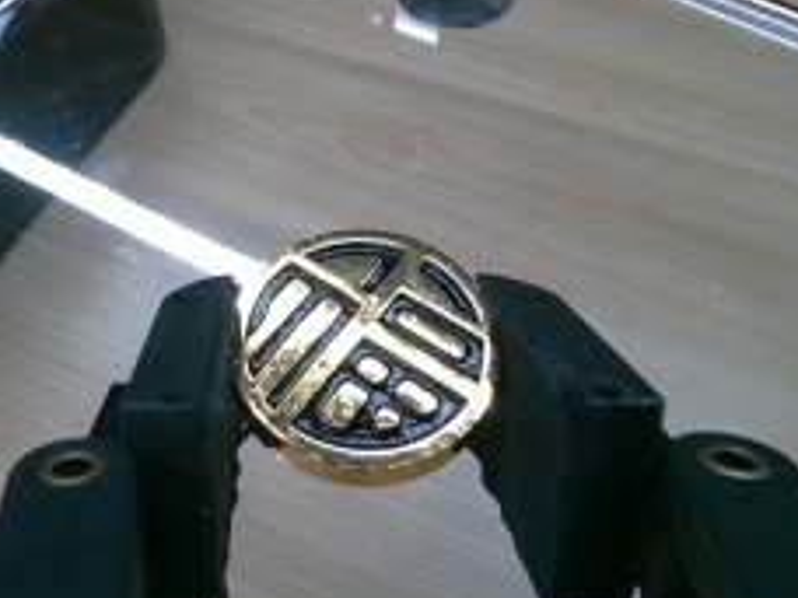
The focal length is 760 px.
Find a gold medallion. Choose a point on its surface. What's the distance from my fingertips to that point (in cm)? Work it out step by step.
Where the fingertips would meet: at (349, 324), depth ≈ 11.2 cm
Gold medallion: at (365, 365), depth ≈ 8.9 cm
Forward = object depth − fingertip depth = 8.9 − 11.2 = -2.3 cm
Right of the fingertips ≈ 0.0 cm
Down from the fingertips ≈ 0.3 cm
Straight-line distance = √(forward² + right² + down²) = √((-2.3)² + 0.0² + 0.3²) = 2.3 cm
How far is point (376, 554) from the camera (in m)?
0.198
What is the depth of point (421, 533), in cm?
20.0
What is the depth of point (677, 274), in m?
0.242
